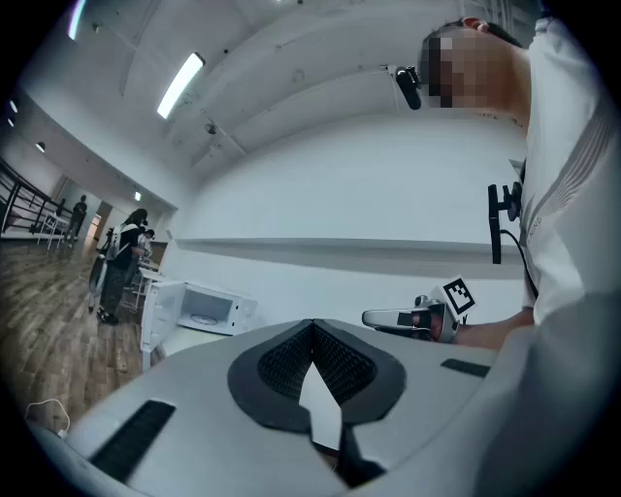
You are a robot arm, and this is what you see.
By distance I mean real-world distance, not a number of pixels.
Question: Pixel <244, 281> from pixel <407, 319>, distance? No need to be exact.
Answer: 1374 mm.

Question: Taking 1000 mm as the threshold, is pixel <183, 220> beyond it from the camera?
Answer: Yes.

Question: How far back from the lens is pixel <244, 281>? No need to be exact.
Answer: 1293 mm.

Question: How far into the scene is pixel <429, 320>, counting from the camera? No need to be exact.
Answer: 175 mm.

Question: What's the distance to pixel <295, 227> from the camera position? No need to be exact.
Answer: 1056 mm.

